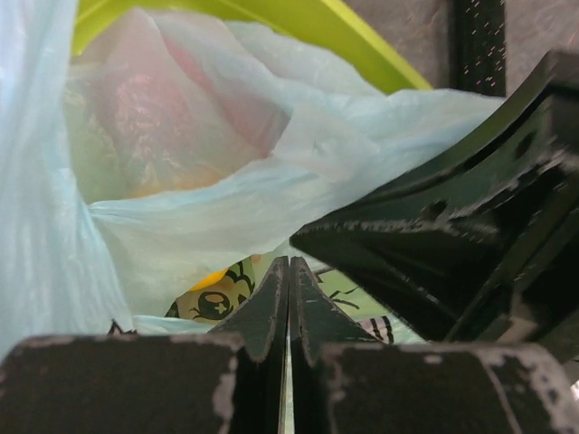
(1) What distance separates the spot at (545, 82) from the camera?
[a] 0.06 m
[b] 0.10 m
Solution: b
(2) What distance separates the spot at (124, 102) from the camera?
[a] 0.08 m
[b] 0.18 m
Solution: b
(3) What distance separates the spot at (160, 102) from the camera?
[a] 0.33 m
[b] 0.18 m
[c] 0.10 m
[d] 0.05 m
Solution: b
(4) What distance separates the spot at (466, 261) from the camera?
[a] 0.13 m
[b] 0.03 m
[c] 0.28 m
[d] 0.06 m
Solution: a
